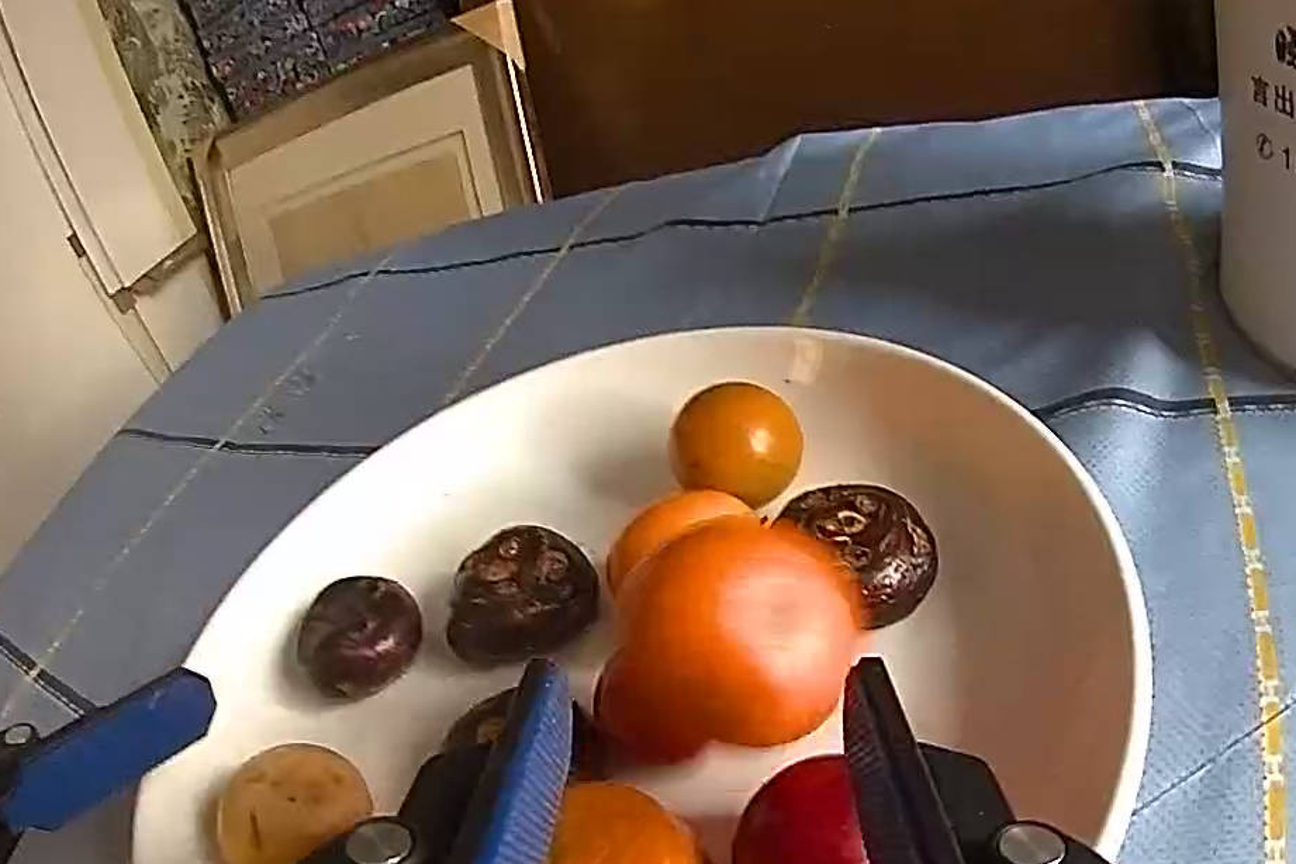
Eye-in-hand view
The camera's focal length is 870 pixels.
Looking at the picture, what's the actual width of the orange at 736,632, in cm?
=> About 5.2 cm, judging by the image.
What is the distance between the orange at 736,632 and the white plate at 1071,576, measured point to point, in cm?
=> Close to 7.5 cm.
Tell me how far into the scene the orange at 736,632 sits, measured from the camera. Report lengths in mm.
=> Approximately 176 mm.
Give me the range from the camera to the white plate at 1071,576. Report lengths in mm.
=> The camera is 179 mm from the white plate at 1071,576.
